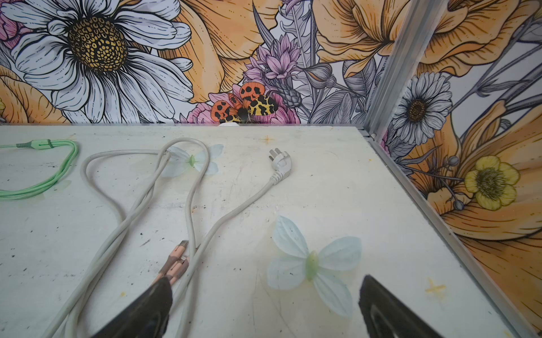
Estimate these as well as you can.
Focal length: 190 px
sideways alignment to the white plug at column 280, row 163	26mm to the right
the white plug at column 280, row 163 depth along approach from the fingertips	205mm
